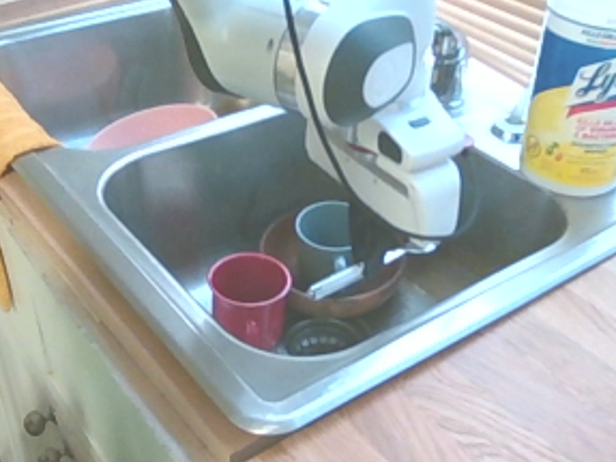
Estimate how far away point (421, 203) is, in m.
0.731
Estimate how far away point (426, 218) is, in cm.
73.8
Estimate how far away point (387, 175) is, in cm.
77.7
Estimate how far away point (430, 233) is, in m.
0.749
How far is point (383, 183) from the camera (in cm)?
78.4
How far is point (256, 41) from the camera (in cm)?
65.6
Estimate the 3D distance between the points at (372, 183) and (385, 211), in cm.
2.9
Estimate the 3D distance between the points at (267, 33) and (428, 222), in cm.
21.9
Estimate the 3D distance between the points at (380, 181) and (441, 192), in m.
0.070
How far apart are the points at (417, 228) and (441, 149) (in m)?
0.077
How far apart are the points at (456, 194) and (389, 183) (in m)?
0.064
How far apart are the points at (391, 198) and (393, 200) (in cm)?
0.3
